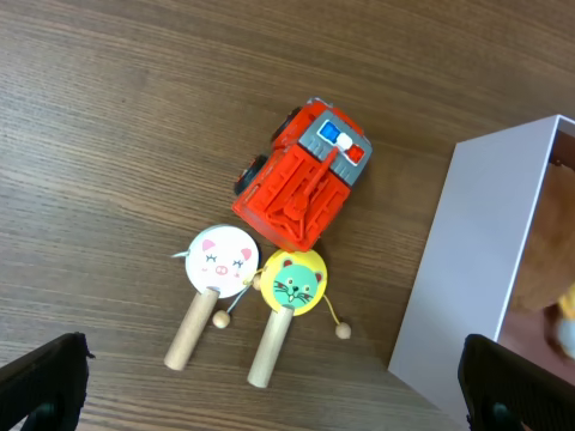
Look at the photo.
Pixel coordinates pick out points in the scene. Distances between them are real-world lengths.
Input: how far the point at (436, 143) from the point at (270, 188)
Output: 17.2 cm
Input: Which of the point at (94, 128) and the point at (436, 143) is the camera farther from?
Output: the point at (436, 143)
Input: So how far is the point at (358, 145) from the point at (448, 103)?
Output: 13.9 cm
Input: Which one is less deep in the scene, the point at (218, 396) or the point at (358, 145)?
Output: the point at (358, 145)
